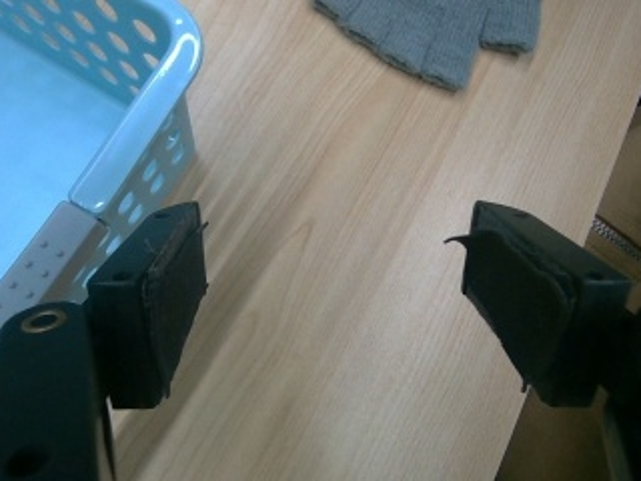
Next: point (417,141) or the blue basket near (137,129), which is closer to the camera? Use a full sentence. Looking at point (417,141) and the blue basket near (137,129), what sits nearer the lens is the blue basket near (137,129).
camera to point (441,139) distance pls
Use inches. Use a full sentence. As far as I can tell, point (441,139) is 8.8 inches from the camera.
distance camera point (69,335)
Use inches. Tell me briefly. The distance between the lens and point (69,335) is 2.6 inches.
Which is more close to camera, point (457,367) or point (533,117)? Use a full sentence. Out of point (457,367) and point (533,117), closest to the camera is point (457,367).
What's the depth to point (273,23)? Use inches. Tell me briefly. Along the camera's viewing axis, point (273,23) is 8.9 inches out.
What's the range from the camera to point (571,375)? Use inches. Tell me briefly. From the lens, point (571,375) is about 3.0 inches away.
